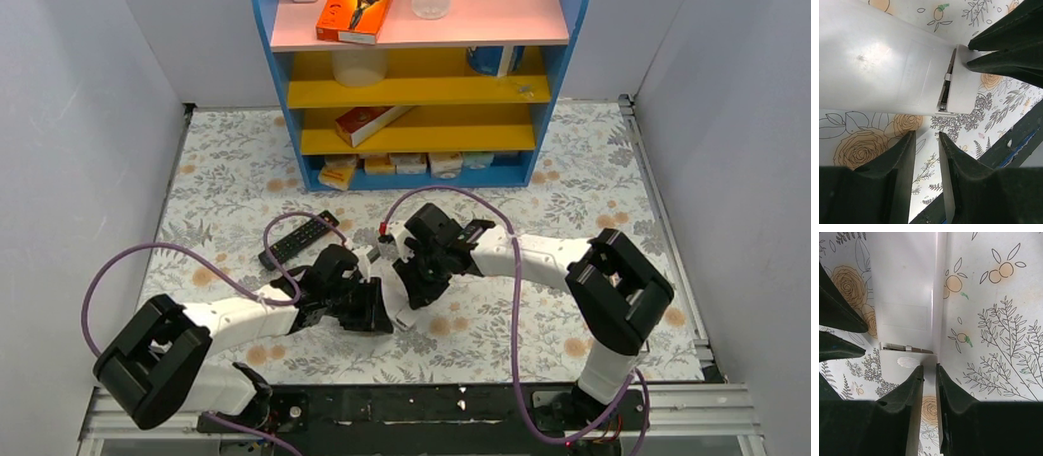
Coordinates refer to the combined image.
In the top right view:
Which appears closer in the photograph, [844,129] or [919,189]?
[844,129]

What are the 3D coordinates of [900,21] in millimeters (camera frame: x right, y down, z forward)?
(-16, -49, 98)

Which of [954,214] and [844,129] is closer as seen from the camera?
[954,214]

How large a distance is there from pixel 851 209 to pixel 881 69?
0.07m

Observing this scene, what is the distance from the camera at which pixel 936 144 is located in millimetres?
176

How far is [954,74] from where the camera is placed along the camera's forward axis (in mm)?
129

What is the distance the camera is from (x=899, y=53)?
0.10 m

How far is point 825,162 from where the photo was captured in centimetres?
11.6

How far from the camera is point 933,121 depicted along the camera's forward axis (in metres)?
0.16

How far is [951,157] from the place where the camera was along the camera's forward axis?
9.1 centimetres

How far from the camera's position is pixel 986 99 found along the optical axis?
0.657 feet

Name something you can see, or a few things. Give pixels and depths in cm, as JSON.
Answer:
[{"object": "remote control", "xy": [867, 61], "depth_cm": 8.9}]

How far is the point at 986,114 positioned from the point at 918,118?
9.6 cm

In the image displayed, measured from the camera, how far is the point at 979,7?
0.15m

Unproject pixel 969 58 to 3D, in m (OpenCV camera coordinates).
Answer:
(0.028, -0.039, 0.134)

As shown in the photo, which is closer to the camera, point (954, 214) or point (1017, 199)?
point (1017, 199)

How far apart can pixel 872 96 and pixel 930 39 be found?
0.162 ft

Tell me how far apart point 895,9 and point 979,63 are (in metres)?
0.06
